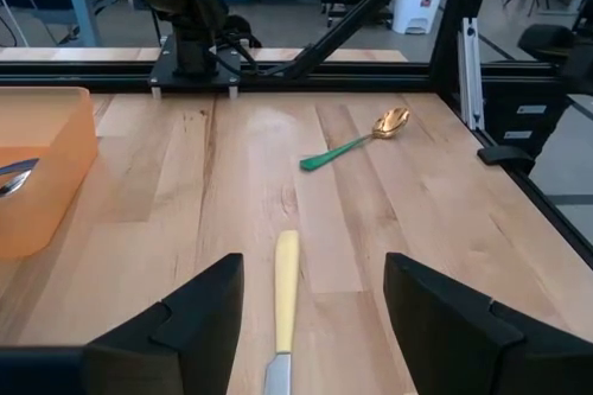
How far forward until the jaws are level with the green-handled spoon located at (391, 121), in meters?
Around 0.386 meters forward.
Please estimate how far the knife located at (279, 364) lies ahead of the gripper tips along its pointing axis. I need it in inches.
Something like 4.0 inches.
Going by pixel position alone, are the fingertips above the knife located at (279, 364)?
Yes.
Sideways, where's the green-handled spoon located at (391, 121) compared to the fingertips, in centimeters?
12.6 centimeters right, approximately.
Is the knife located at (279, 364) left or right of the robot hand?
Easy: left.
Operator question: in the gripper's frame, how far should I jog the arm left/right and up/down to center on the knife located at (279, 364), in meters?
It's 0.011 meters left and 0.124 meters down in the gripper's frame.
